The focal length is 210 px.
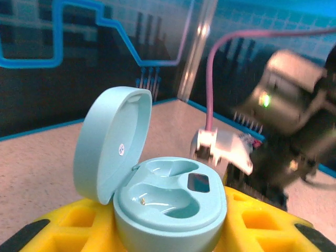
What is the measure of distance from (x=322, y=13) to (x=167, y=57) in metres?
0.492

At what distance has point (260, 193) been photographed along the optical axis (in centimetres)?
22.7

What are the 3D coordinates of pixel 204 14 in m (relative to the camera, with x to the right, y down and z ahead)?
(0.141, -0.428, 0.781)

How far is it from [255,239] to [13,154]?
477 millimetres

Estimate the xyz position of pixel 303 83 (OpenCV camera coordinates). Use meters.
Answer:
(0.118, -0.037, 0.176)

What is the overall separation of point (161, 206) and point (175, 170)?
0.022m

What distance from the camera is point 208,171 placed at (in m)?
0.088

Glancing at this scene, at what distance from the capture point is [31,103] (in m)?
0.473

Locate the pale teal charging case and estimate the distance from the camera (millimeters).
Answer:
[171, 202], 72 millimeters

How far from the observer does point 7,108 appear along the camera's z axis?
0.439 m

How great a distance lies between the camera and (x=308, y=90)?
17.9 centimetres

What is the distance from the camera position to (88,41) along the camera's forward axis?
0.510 meters

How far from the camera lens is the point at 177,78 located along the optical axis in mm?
878

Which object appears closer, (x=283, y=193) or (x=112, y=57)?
(x=283, y=193)

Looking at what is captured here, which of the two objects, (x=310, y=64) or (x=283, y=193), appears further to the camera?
(x=283, y=193)

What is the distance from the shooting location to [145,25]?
2.047 ft

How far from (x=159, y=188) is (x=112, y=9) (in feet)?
1.863

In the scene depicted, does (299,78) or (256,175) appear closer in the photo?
(299,78)
